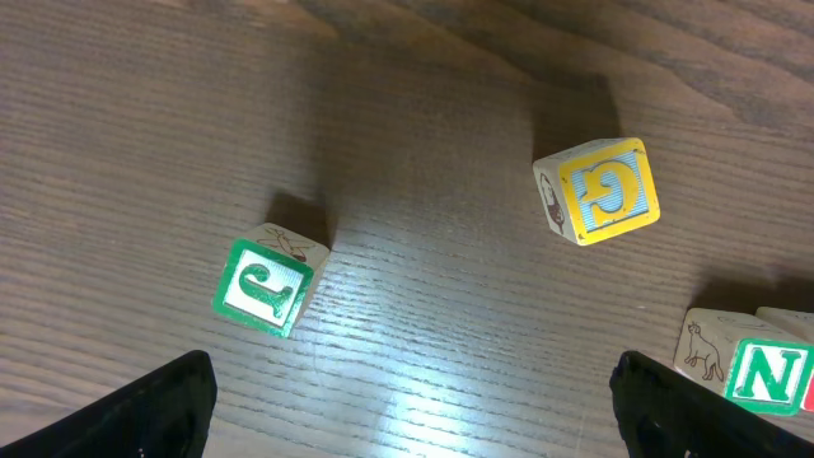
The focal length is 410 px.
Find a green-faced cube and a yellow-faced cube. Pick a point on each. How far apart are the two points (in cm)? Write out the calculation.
Green-faced cube: pixel (275, 265), depth ≈ 14.4 cm
Yellow-faced cube: pixel (594, 177), depth ≈ 13.8 cm
Offset across the image ≈ 11.3 cm
Depth offset = 14.4 - 13.8 = 0.6 cm
Straight-line distance = √(offset across the image² + depth offset²) = √(11.3² + 0.6²) = 11.3 cm
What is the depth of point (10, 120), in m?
0.17
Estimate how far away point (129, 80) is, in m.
0.16
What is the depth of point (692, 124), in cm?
16.4
